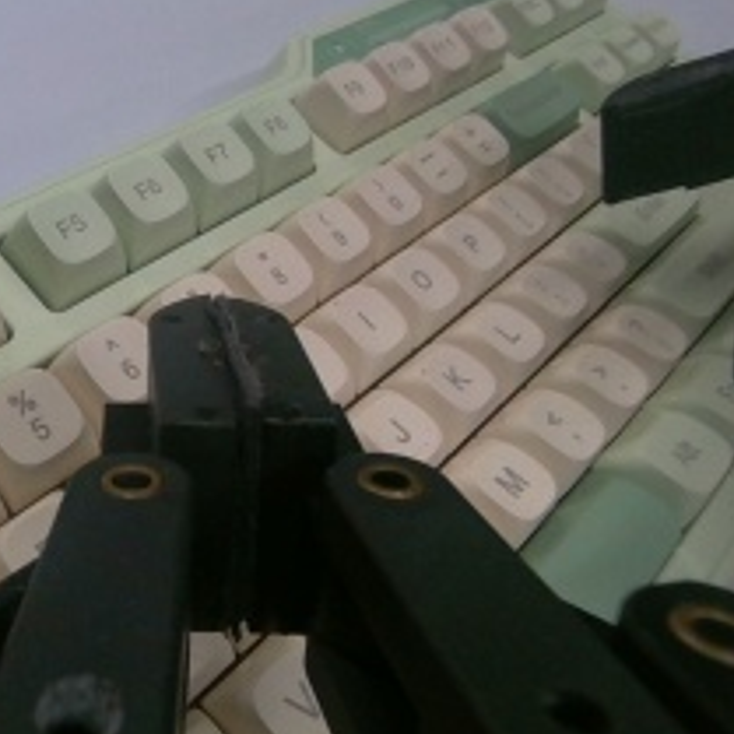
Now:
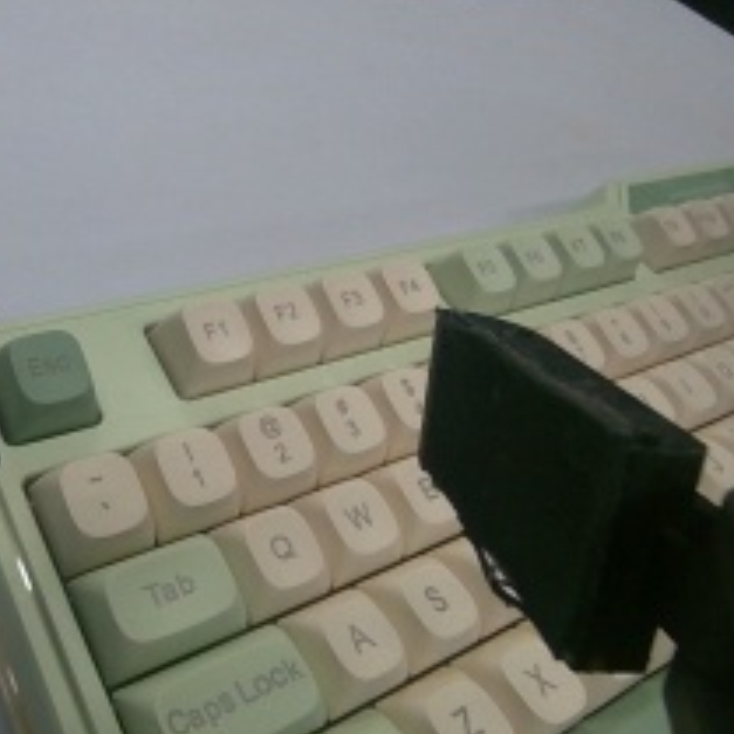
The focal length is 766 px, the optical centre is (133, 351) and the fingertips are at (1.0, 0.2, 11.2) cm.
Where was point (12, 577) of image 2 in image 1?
out of view
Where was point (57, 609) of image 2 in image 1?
out of view
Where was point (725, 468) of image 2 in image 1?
[409, 431]
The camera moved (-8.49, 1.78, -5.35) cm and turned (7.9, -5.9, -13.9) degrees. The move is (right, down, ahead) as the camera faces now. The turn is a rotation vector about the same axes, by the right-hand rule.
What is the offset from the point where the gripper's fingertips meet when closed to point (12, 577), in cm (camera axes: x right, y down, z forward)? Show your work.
Match in image 1: out of view, so can't triangulate
Depth ~ 12.8 cm
Right of the camera = (x - centre x) * depth / focal length = (12 - 133) * 12.8 / 766 = -2.0 cm
Down from the camera = (y - centre y) * depth / focal length = (577 - 351) * 12.8 / 766 = 3.8 cm
Offset = (right, down, depth) - fingertips = (-2.0, 3.8, 12.8) - (1.0, 0.2, 11.2) = (-3.0, 3.6, 1.6) cm
Between the fingers? no
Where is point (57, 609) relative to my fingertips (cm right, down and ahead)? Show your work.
Match in image 1: out of view, so can't triangulate
Depth ~ 12.5 cm
Right of the camera = (x - centre x) * depth / focal length = (57 - 133) * 12.5 / 766 = -1.2 cm
Down from the camera = (y - centre y) * depth / focal length = (609 - 351) * 12.5 / 766 = 4.2 cm
Offset = (right, down, depth) - fingertips = (-1.2, 4.2, 12.5) - (1.0, 0.2, 11.2) = (-2.2, 4.0, 1.3) cm
Between the fingers? no
